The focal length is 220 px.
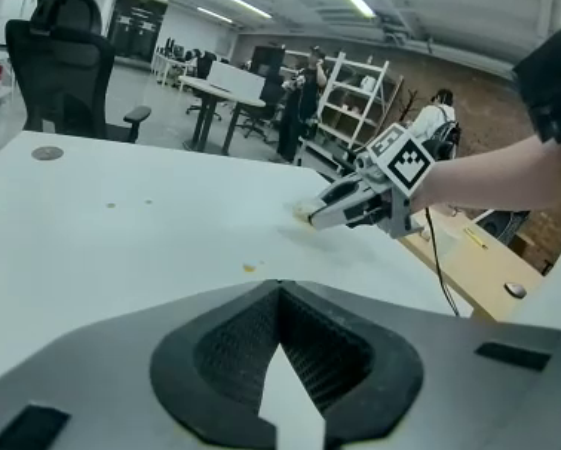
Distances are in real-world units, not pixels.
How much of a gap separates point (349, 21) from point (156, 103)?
382.6 centimetres

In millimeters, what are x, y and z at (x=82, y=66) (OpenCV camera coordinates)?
(-664, -484, 466)

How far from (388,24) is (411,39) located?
1.561 ft

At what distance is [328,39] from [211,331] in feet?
18.27

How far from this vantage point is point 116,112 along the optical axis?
230.1 centimetres

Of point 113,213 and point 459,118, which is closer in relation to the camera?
point 113,213

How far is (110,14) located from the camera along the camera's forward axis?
2.96m

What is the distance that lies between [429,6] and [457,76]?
1158 millimetres

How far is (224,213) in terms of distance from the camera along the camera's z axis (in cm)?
36.9

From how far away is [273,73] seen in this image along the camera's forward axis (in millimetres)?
3430

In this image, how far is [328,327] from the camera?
83 mm

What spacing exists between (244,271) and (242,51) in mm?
5607

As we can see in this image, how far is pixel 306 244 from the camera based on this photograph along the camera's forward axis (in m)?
0.39

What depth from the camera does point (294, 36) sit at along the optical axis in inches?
171.02

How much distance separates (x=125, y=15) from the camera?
314.0cm

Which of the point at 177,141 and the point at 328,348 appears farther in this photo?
the point at 177,141

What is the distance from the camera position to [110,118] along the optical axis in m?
2.10

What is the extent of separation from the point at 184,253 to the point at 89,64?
76.5 centimetres

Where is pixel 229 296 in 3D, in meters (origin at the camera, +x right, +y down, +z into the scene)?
(-0.022, 0.032, 0.098)

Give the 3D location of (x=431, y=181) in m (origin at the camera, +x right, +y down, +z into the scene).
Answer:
(0.225, -0.055, 0.297)

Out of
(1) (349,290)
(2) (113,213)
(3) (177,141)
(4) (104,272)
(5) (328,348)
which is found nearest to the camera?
(5) (328,348)

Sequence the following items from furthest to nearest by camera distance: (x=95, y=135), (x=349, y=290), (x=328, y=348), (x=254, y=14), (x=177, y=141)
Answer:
(x=254, y=14)
(x=177, y=141)
(x=95, y=135)
(x=349, y=290)
(x=328, y=348)

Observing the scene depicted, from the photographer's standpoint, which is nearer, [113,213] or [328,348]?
[328,348]
